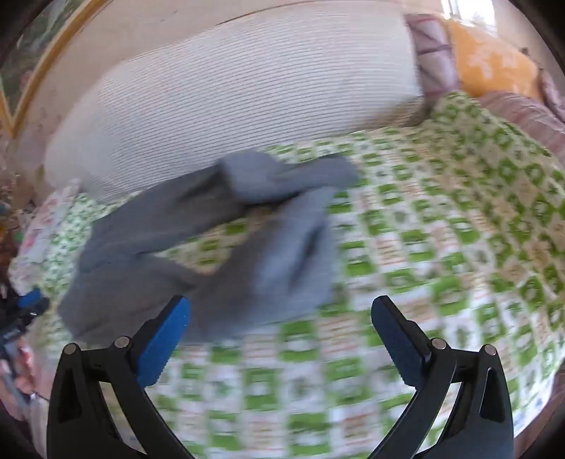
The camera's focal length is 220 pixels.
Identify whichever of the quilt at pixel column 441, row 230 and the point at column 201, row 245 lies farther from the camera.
The point at column 201, row 245 is further away.
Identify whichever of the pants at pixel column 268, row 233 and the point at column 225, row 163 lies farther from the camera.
The point at column 225, row 163 is further away.
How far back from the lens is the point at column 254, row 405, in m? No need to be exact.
Around 0.15 m.
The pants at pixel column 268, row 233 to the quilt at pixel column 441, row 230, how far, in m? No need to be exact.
I'd say 0.22 m.
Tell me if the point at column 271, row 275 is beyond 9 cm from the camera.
yes
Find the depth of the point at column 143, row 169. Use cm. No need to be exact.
Around 56 cm.
